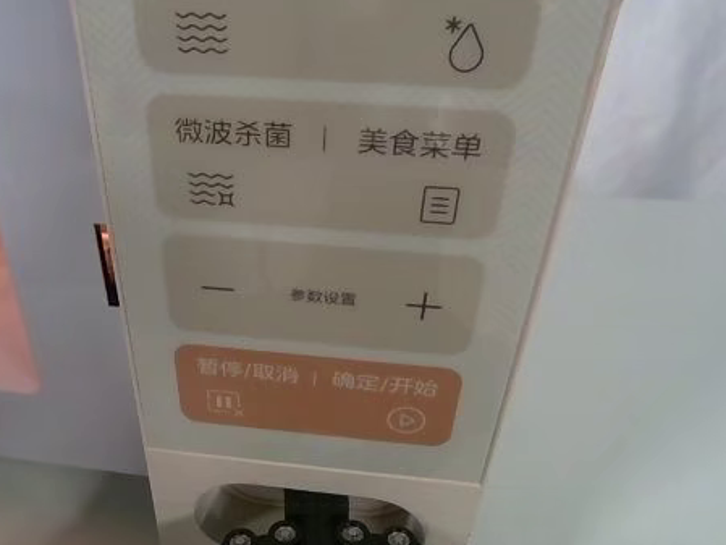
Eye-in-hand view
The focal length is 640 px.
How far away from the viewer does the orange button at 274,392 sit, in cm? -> That's 13.4 cm.
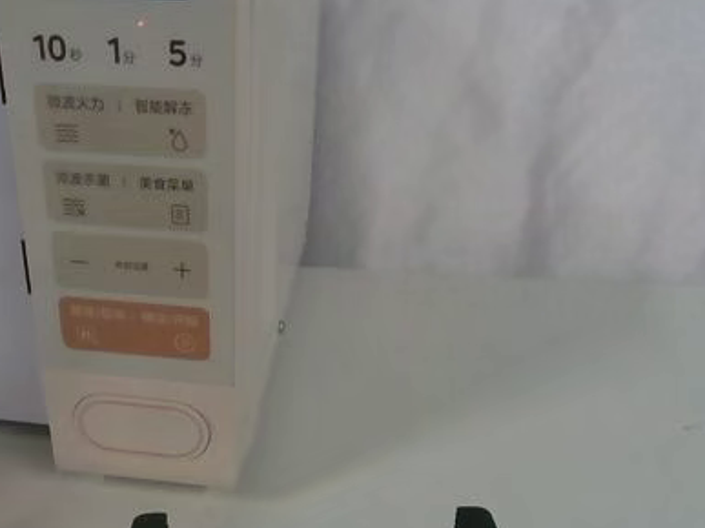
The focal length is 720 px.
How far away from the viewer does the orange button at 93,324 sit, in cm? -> That's 27.5 cm.
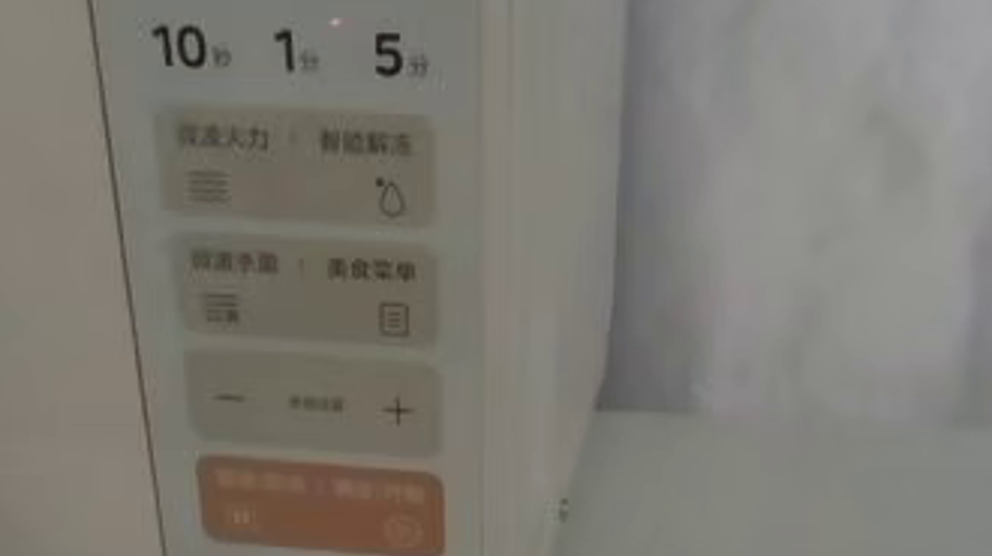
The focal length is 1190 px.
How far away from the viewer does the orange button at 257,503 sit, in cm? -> That's 27.6 cm.
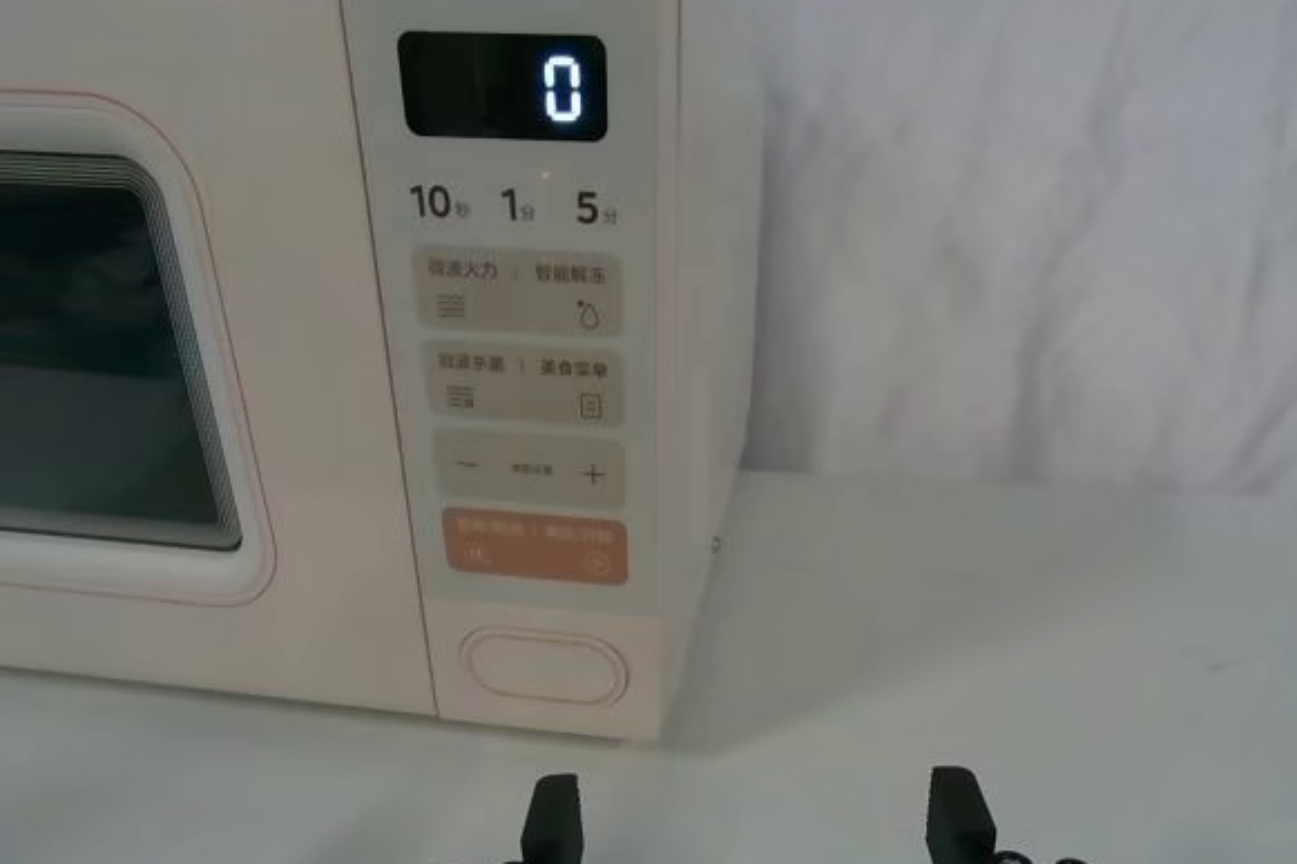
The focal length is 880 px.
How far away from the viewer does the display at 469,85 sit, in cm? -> That's 21.6 cm.
